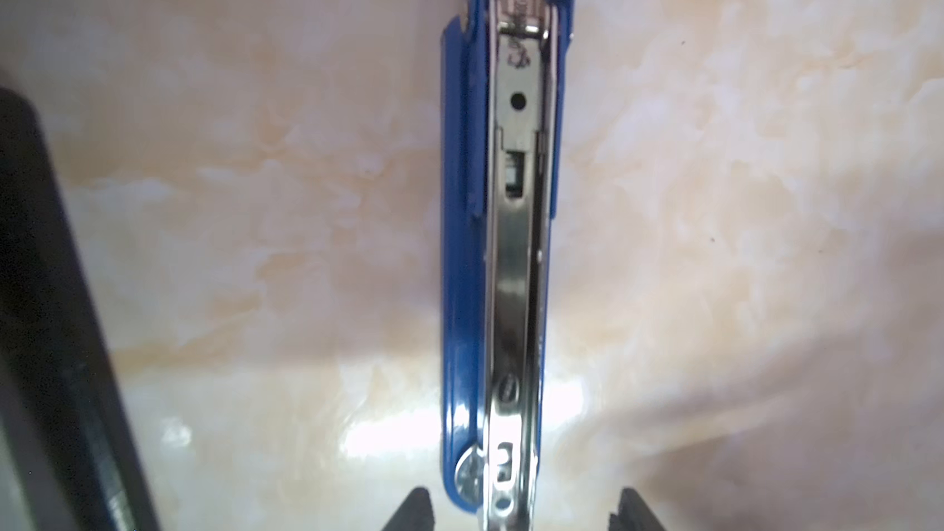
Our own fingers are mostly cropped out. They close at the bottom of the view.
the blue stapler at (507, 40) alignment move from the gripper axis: 0.2 centimeters left, 9.8 centimeters up
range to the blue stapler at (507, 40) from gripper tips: 10.5 centimeters
